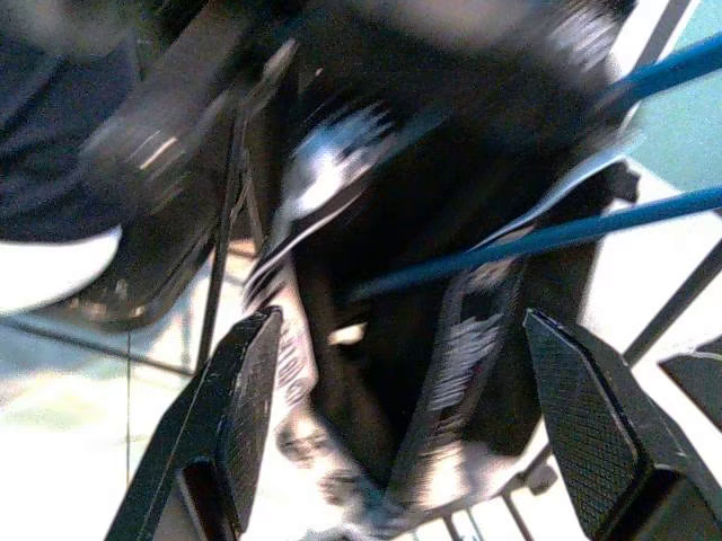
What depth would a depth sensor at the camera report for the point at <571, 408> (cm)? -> About 8.9 centimeters.
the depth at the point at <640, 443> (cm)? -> About 6.8 centimeters.
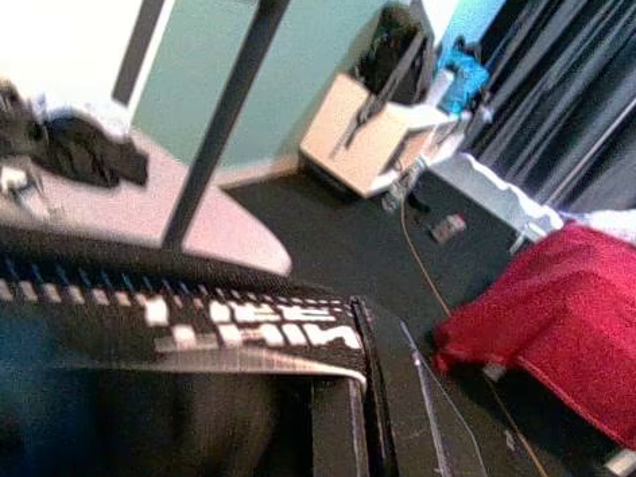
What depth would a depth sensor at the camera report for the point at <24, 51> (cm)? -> About 88.4 centimeters.
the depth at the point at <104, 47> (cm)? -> About 100.8 centimeters.
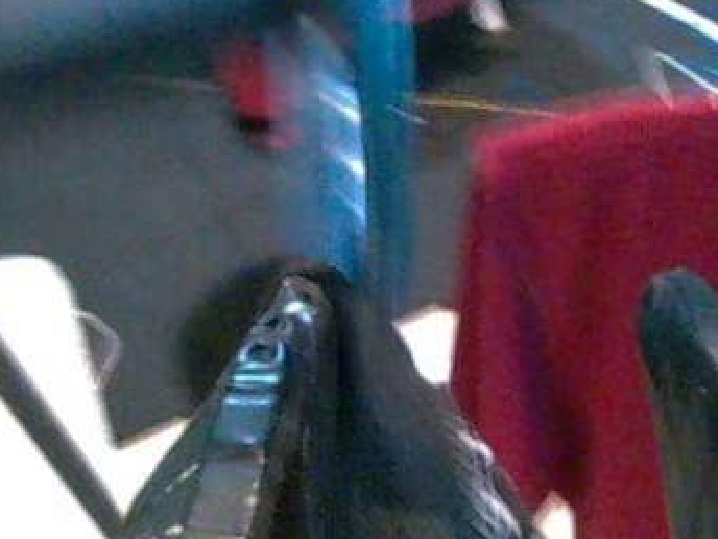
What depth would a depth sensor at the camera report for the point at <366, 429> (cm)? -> About 9.8 centimeters.
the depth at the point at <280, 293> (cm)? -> About 11.0 centimeters.
